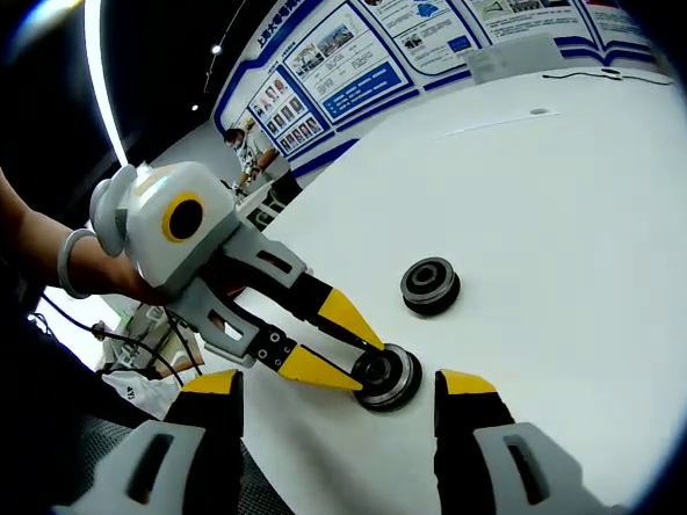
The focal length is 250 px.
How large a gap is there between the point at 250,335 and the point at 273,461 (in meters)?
0.109

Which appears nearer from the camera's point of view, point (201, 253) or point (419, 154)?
point (201, 253)

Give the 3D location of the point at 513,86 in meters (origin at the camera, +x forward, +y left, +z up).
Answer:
(0.470, -0.519, 0.519)

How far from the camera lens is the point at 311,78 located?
7.214ft

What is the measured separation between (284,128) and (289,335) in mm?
3469

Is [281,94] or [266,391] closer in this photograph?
[266,391]

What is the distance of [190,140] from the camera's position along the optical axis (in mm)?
3482

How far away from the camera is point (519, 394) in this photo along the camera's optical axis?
0.088 m

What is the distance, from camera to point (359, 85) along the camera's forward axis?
2043mm

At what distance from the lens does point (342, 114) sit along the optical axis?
8.014 ft

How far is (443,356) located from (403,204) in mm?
220

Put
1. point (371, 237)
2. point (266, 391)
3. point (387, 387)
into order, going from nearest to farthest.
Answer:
point (387, 387) → point (266, 391) → point (371, 237)

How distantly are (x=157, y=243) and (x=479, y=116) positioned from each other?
582mm

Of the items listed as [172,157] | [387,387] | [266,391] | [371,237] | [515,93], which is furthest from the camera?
[172,157]

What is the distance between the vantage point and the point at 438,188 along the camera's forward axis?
11.43 inches

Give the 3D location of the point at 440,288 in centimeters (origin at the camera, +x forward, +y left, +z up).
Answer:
(15.5, -6.5, -2.0)

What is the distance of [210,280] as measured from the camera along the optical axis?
0.481 ft

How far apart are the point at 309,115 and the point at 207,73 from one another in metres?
2.001

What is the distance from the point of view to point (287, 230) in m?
0.531

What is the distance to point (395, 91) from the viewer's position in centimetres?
192.8

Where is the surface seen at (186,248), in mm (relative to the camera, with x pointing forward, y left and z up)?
(118, 88, 5)

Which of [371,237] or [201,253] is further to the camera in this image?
[371,237]

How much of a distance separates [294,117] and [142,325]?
11.607ft
